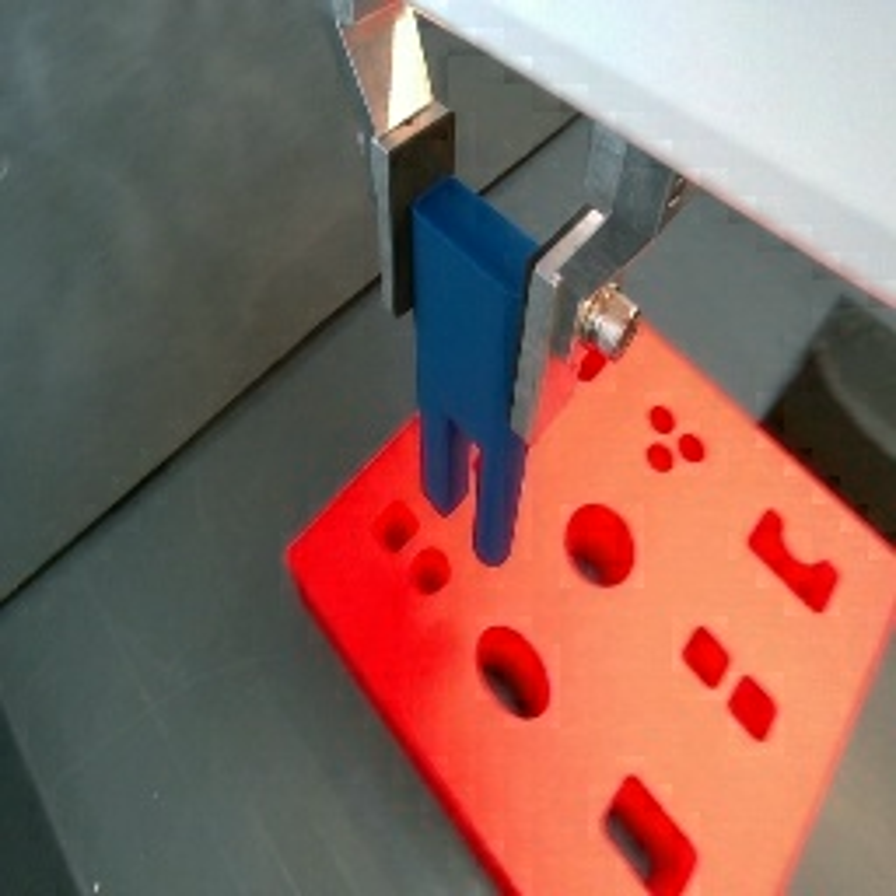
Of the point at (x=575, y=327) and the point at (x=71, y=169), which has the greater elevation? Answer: The point at (x=575, y=327).
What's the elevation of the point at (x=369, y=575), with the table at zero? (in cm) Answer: 4.9 centimeters.
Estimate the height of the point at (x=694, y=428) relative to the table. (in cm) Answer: 4.9 centimeters.
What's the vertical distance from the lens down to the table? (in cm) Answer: 30.3 centimeters.
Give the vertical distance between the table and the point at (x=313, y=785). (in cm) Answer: 0.0 centimeters.
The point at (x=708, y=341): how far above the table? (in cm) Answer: 0.0 centimeters.
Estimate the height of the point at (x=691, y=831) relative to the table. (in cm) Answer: 4.9 centimeters.
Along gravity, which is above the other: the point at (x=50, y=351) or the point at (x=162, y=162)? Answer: The point at (x=162, y=162).
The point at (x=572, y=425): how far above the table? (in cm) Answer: 4.9 centimeters.
